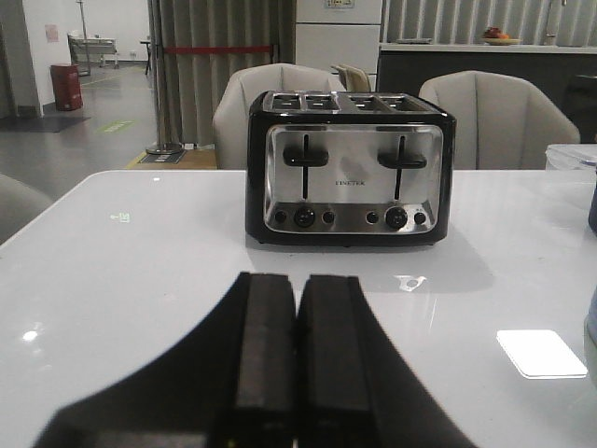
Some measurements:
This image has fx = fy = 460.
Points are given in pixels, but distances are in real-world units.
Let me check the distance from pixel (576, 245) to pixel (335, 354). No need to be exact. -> 66 cm.
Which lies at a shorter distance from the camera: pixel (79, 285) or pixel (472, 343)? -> Pixel (472, 343).
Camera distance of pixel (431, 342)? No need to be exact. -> 42 cm.
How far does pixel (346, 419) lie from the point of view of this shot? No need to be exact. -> 7 cm.
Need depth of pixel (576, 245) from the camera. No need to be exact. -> 62 cm.
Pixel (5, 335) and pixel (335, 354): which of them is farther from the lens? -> Pixel (5, 335).
